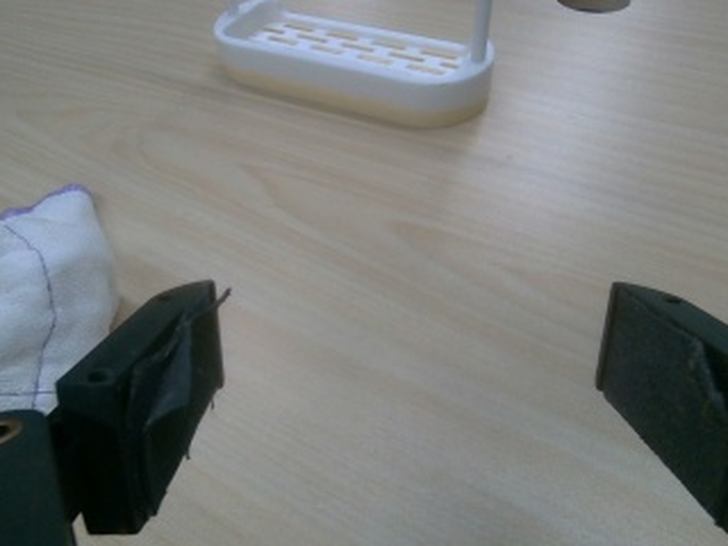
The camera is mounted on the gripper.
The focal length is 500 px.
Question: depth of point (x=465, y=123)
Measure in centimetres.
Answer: 25.3 cm

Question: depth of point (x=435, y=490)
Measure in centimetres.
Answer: 14.0 cm

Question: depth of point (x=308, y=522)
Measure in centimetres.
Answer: 13.7 cm

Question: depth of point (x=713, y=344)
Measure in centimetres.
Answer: 7.2 cm

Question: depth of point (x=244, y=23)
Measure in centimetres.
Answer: 29.6 cm

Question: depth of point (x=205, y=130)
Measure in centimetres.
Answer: 26.4 cm

